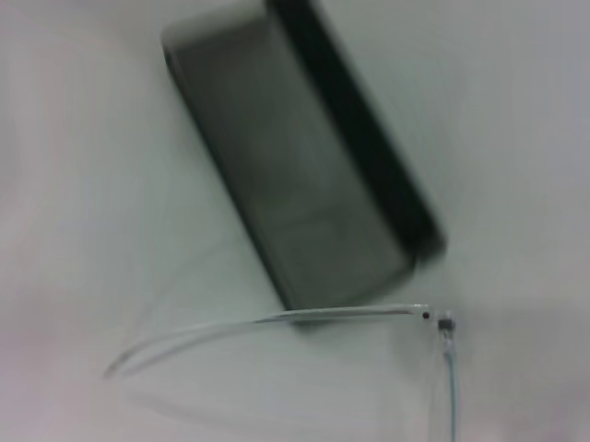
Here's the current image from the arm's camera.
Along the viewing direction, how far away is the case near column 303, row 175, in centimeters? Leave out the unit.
28.9
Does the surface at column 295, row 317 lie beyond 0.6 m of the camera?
No.
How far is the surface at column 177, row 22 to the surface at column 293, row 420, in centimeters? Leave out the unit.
22.3
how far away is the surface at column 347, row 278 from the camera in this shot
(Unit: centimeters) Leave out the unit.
27.2
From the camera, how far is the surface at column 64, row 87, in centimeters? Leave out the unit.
29.8
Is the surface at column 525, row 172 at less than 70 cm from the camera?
Yes.
